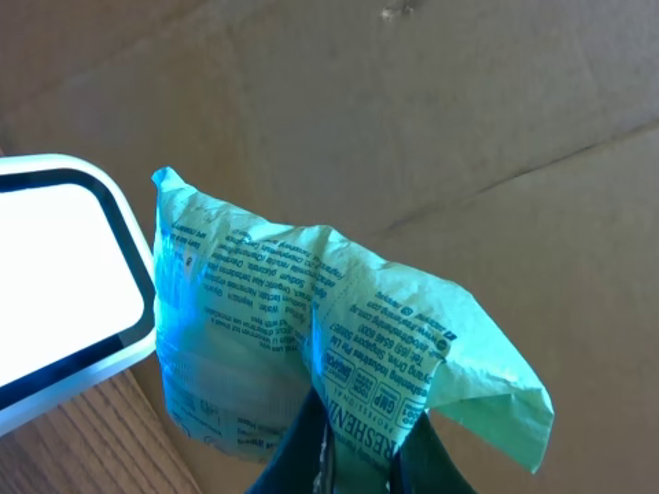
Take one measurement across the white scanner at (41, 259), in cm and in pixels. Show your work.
Real size ≈ 9.5 cm
Edge pixels: (41, 155), (41, 415)
Size in pixels = 415 - 155 = 260 px
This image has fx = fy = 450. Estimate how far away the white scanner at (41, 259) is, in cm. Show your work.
Depth = focal length · real size / size in pixels = 450 · 9.5 / 260 = 16.4 cm
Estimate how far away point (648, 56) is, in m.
0.209
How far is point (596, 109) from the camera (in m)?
0.216
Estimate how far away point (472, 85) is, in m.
0.222
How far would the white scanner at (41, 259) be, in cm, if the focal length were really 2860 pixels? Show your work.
Depth = focal length · real size / size in pixels = 2860 · 9.5 / 260 = 104.5 cm
